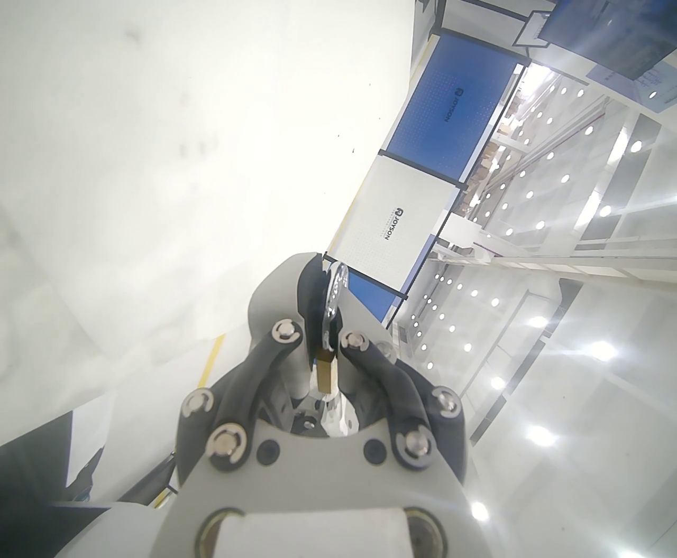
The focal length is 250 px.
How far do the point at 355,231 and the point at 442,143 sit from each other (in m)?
1.46

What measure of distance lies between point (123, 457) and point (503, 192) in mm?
8416

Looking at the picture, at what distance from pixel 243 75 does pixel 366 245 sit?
322.0 cm

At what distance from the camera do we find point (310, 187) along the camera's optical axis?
1.308 ft

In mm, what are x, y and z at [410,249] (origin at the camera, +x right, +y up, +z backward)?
(1038, 384, -3186)

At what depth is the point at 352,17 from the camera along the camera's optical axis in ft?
0.83

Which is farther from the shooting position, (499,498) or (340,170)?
(499,498)

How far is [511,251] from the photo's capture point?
17.975ft

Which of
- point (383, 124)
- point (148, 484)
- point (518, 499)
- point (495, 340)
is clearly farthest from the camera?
point (495, 340)

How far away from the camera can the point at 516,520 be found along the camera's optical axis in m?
3.60

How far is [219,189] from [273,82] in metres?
0.10

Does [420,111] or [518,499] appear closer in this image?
[420,111]

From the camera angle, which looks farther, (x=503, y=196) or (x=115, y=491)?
(x=503, y=196)

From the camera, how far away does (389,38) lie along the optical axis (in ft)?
1.18

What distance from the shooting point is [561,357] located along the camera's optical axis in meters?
3.87

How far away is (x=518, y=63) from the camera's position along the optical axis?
2.58m

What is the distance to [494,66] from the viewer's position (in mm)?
2655

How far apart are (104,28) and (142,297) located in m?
0.17

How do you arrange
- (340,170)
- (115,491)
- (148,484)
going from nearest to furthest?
(340,170) → (115,491) → (148,484)

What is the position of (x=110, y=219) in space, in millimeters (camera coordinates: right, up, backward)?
(-133, 37, -148)

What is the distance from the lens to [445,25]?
265.5 centimetres

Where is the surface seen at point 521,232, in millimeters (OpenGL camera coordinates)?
(4330, 1060, -5504)

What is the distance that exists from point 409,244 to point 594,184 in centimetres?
376.0
